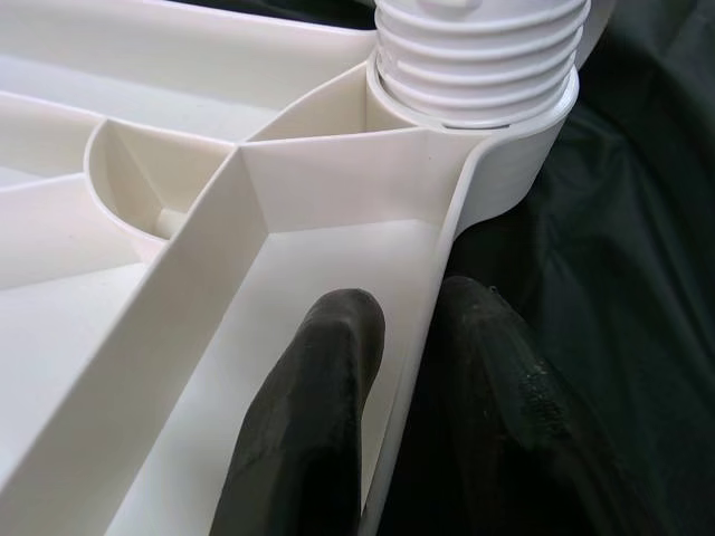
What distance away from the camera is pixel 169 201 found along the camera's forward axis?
15.1 centimetres

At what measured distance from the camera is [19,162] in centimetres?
16.6

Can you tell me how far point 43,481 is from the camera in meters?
0.086

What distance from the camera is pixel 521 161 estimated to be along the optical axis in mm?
125

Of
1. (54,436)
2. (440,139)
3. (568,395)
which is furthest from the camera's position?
(440,139)

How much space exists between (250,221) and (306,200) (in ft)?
0.061

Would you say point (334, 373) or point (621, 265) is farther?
point (621, 265)

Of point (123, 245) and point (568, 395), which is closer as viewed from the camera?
point (568, 395)

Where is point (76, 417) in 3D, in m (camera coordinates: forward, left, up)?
(0.091, 0.057, -0.031)

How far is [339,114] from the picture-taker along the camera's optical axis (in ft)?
0.503

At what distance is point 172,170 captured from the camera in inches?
5.72

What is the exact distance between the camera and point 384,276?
137mm

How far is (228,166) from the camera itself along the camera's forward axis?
12.7 cm

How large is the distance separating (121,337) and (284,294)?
0.166 ft

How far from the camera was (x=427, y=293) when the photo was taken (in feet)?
0.275

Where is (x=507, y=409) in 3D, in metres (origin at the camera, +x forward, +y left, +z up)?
(0.060, -0.019, -0.019)

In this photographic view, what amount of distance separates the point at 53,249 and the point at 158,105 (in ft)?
0.278

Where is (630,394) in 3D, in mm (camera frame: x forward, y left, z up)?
(103, -61, -30)

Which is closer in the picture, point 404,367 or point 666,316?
point 404,367

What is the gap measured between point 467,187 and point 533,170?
3.8cm

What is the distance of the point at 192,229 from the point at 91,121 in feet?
0.202

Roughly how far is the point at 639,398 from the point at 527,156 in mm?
66

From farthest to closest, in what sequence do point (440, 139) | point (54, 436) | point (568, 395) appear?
point (440, 139), point (54, 436), point (568, 395)
